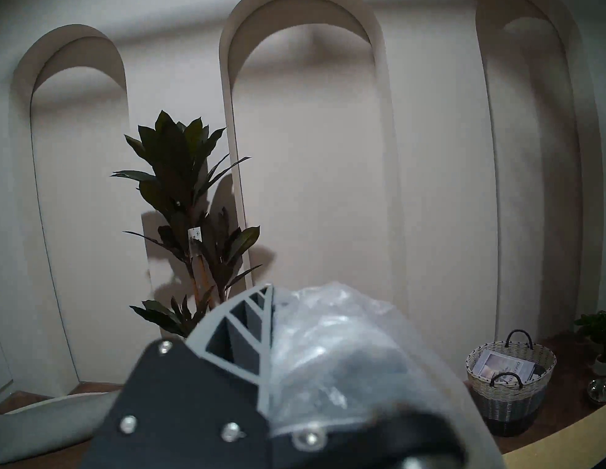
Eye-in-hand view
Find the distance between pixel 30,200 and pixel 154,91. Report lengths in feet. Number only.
3.4
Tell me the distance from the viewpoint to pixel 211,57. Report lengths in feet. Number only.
4.2
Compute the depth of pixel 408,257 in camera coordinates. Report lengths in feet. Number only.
4.9
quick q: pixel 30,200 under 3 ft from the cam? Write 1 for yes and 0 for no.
0
